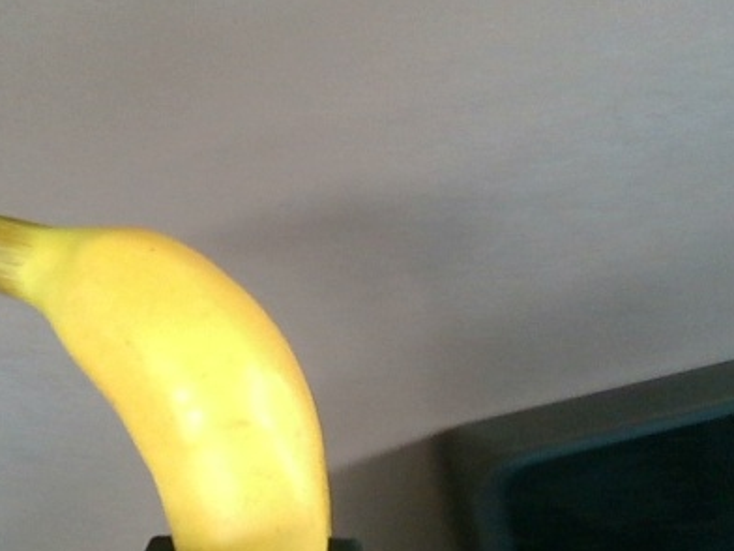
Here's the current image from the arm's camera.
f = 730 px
1. the depth at pixel (311, 501)?
140 mm.
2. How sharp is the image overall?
Somewhat soft and grainy
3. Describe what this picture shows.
A yellow banana is seen close up at the lower left in front of a plain grey surface, with a dark, rounded-corner object at the lower right.
4. i need the depth for pixel (502, 147)
340 mm.
5. When you look at this picture and think about how far things are from the camera, which would you say is nearer, the banana at pixel (190, 418) or pixel (682, 538)?
The banana at pixel (190, 418).
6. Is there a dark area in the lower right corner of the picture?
Yes, the lower right corner is dark.
7. Distance, the banana at pixel (190, 418) to pixel (87, 336)?
28 mm.
